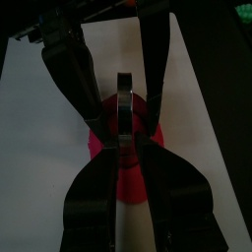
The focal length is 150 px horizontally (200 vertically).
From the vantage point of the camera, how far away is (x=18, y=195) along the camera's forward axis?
137 millimetres

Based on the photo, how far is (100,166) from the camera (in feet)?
0.324

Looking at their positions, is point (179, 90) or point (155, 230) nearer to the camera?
point (155, 230)

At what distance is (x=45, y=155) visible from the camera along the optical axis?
14.9 centimetres

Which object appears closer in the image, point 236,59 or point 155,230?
point 155,230

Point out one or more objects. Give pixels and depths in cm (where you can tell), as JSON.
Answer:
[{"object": "dough", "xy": [141, 120], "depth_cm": 15.3}, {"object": "cutter", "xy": [123, 98]}, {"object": "white board", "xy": [40, 148], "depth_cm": 15.0}]

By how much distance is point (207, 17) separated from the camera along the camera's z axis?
0.203 m

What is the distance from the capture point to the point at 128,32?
195 millimetres

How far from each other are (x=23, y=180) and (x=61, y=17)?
0.371ft

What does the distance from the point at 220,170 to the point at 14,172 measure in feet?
0.641

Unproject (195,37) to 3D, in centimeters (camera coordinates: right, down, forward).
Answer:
(8.7, -8.7, 19.4)

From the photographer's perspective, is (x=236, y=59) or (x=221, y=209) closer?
(x=221, y=209)

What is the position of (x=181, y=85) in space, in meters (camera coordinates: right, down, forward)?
(0.061, -0.036, 0.171)

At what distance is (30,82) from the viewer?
169mm

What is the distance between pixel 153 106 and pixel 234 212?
10.4 centimetres

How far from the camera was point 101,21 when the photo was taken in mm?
198

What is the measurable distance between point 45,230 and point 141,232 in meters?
0.083

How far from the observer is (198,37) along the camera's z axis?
0.193m
